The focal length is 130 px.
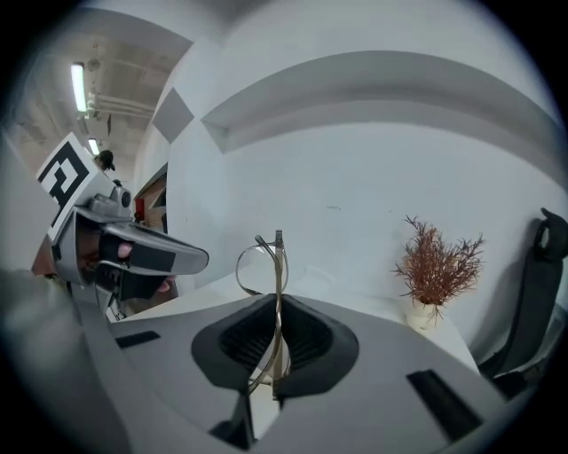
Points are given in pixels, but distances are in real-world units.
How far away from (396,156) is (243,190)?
0.59 meters

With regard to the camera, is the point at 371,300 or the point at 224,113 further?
the point at 224,113

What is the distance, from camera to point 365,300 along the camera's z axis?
1.177 feet

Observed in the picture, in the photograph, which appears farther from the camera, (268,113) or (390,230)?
(268,113)

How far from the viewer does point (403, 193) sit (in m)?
0.30

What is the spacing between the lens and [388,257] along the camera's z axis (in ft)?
1.13

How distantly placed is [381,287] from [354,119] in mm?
557

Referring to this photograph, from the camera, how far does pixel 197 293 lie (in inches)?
14.26

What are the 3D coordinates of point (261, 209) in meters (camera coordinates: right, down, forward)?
(-0.092, -0.073, 0.555)

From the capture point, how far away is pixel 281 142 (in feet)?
1.55

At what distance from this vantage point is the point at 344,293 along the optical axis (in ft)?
1.33

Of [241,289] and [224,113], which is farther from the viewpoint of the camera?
[224,113]

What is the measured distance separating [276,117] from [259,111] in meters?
0.11

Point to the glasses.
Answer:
[262, 265]

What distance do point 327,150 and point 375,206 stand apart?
0.24 m

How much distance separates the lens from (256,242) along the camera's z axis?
592mm

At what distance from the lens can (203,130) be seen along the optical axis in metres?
0.53

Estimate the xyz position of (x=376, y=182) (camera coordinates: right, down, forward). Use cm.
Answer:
(27.8, -13.4, 34.0)
